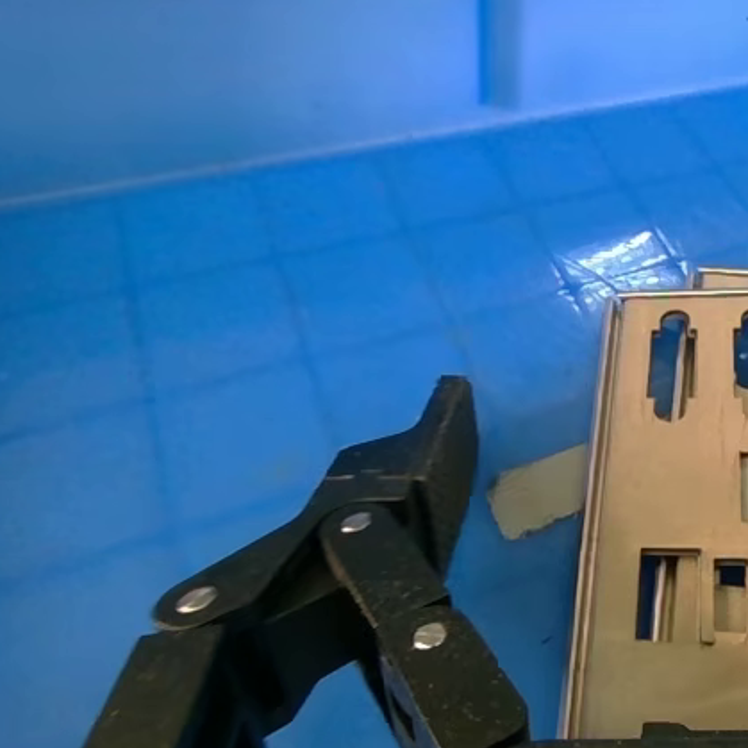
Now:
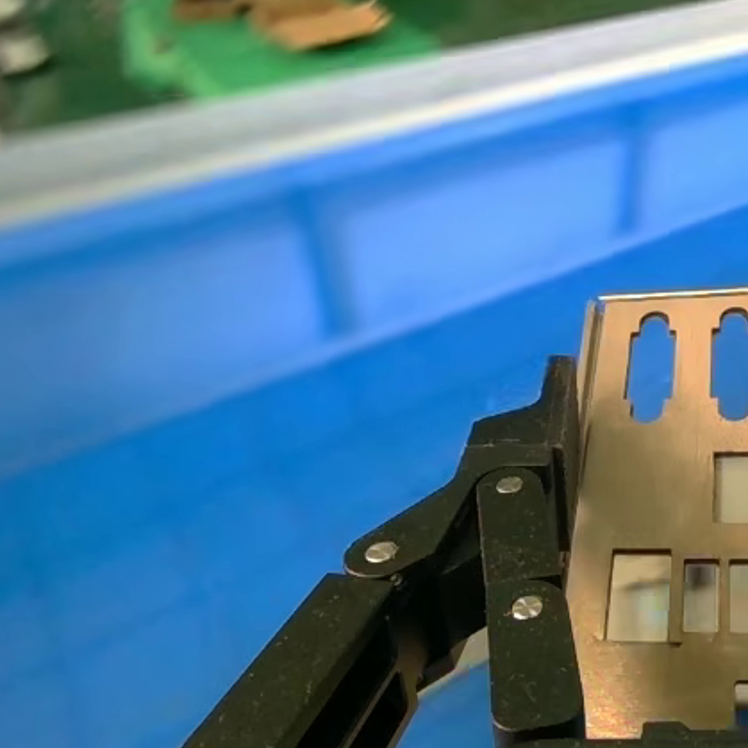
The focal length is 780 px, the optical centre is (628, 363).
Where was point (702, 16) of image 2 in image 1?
out of view
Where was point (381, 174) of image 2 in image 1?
out of view
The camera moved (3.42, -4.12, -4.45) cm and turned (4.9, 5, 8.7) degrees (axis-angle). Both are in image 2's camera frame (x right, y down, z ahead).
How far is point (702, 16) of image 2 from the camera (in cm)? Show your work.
In image 1: out of view, so can't triangulate
Depth by eye ≈ 51.5 cm
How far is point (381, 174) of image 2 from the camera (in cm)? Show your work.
In image 1: out of view, so can't triangulate
Depth by eye ≈ 27.7 cm
